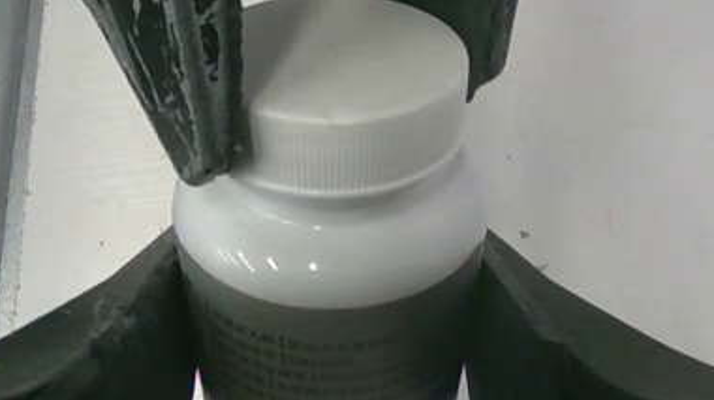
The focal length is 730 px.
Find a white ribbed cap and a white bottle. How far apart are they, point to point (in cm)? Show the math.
White ribbed cap: at (357, 77), depth: about 9.8 cm
White bottle: at (331, 256), depth: about 9.8 cm
Gap in the image plane: about 2.4 cm
Depth gap = 9.8 - 9.8 = 0.0 cm
Total distance = sqrt(gap in the image plane^2 + depth gap^2) = sqrt(2.4^2 + 0.0^2) = 2.4 cm
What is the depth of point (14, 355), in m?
0.081
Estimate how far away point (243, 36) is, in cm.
10.7
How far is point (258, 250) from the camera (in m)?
0.100
